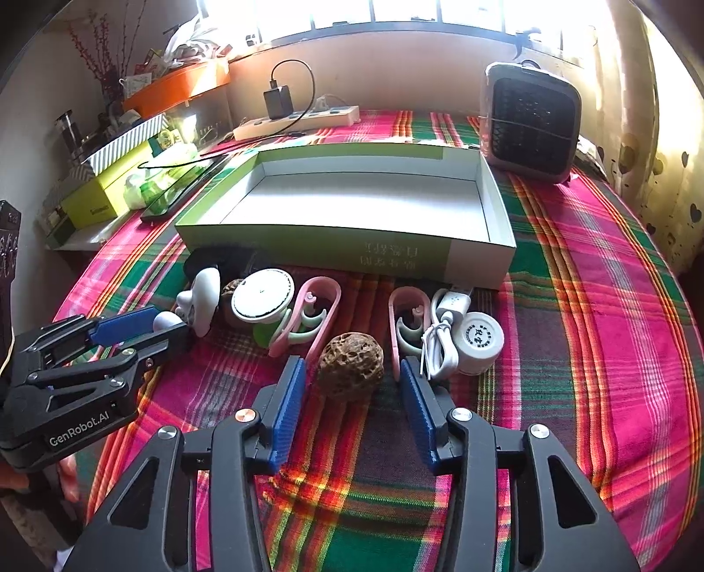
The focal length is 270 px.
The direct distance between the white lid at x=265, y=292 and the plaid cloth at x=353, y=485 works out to 10 cm.
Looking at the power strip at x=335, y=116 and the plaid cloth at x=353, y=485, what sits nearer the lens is the plaid cloth.
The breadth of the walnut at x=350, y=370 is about 3 cm.
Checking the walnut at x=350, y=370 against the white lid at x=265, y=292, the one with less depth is the walnut.
